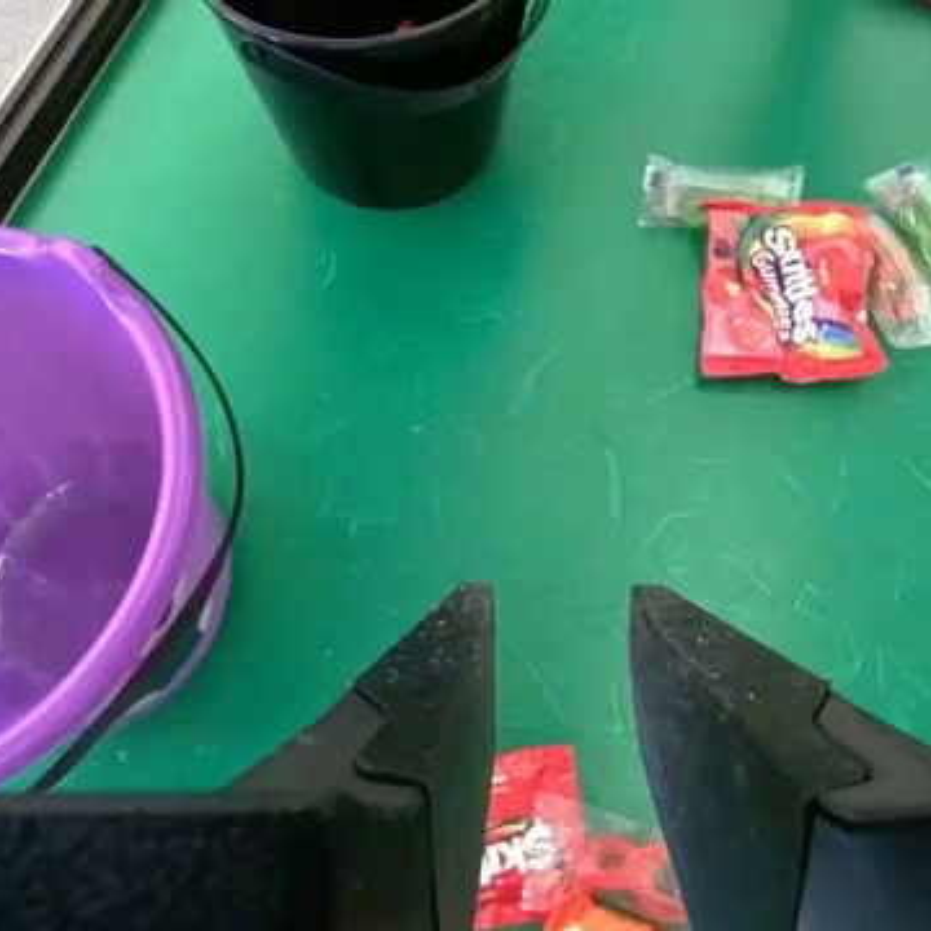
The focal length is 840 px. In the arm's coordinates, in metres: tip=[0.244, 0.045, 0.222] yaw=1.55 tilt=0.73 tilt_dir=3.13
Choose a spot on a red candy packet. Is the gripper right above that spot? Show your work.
Red candy packet: at (787, 254)
Going straight down, the gripper lands at: (526, 744)
Gap right in the picture ≈ 0.120 m
Gap up in the picture ≈ 0.206 m
Picture right, in the arm's axes = (cos(yaw), sin(yaw)) = (cos(1.55), sin(1.55)) = (0.021, 1.000)
Picture up, in the arm's axes = (-sin(yaw), cos(yaw)) = (-1.000, 0.021)
Move = gap right × picture right + gap up × picture up = 0.120 × (0.021, 1.000) + 0.206 × (-1.000, 0.021) = (-0.203, 0.124) m
New position = tip + move = (0.244, 0.045) + (-0.203, 0.124) = (0.041, 0.169) m
Length of the move = √((-0.203)² + 0.124²) = 0.238 m
Lined up (within 0.02 m)? 0.238 ≥ 0.02, so no
